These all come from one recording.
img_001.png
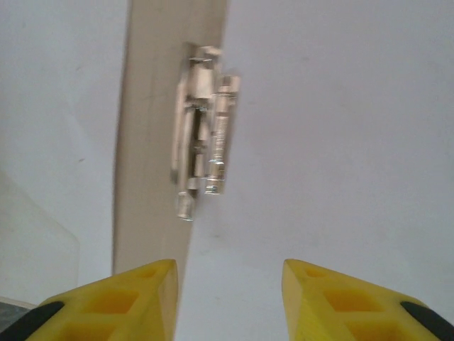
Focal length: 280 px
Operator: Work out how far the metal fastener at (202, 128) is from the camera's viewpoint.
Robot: Roughly 6.6 in.
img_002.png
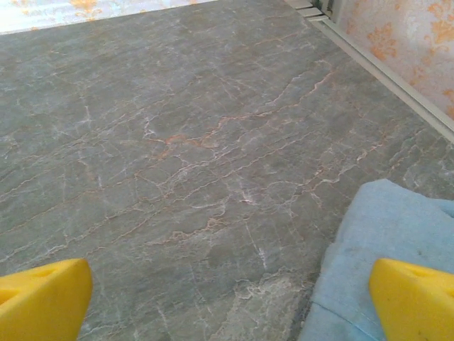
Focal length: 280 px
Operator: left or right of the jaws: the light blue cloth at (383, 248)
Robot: Right.
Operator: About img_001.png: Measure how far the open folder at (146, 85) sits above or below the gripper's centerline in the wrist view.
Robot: 1.7 in up.
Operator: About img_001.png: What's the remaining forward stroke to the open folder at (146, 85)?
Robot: Roughly 4.1 in.
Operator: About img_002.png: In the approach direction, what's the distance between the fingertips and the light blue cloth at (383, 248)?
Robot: Roughly 0.7 in.
